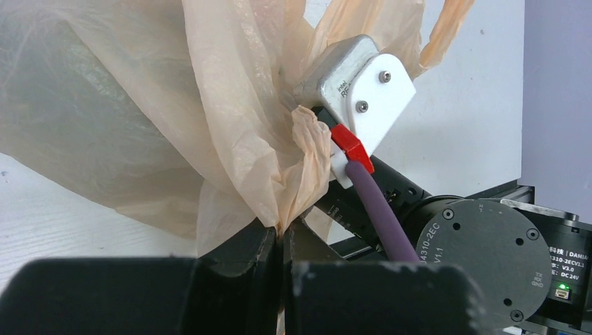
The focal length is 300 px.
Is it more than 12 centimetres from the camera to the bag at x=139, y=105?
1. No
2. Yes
2
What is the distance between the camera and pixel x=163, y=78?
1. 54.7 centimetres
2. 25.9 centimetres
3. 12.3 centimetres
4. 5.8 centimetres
2
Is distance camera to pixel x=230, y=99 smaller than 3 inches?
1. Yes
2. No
2
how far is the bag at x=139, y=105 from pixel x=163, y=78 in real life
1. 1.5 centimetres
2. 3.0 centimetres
2
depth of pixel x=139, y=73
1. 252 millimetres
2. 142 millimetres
1
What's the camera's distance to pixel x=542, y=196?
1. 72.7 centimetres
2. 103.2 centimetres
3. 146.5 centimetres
1
